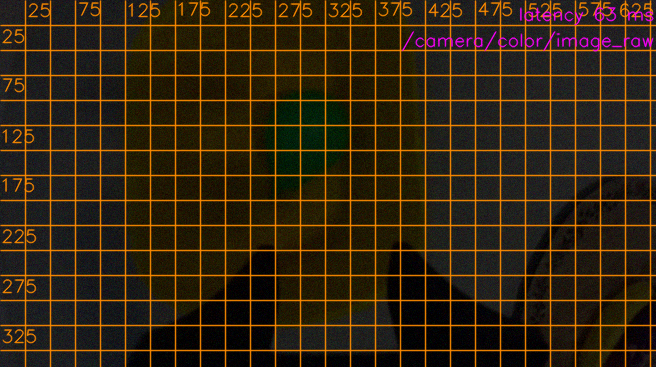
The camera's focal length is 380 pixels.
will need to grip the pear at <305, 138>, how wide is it 6.5 centimetres
